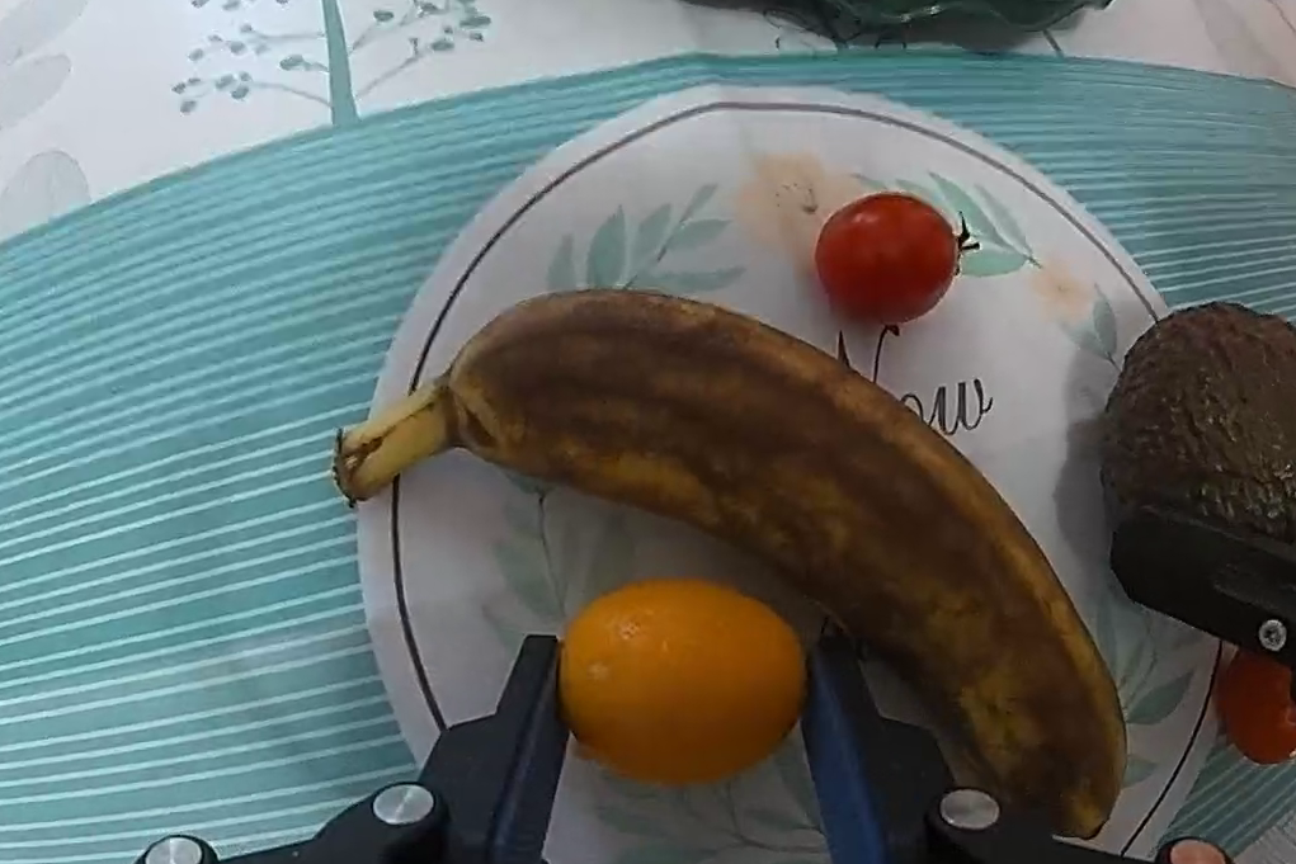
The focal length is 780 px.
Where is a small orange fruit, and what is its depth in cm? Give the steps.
Position in the image: (681, 678)
Edges: (559, 681), (804, 681)
Apparent size = 804 − 559 = 245 px
Physical size ≈ 3.6 cm
Depth = focal length × physical size / apparent size = 780 × 3.6 / 245 = 11.5 cm
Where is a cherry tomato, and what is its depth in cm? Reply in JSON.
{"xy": [885, 254], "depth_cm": 14.1}
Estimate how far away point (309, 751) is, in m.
0.122
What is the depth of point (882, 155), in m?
0.174
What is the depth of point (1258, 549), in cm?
9.8
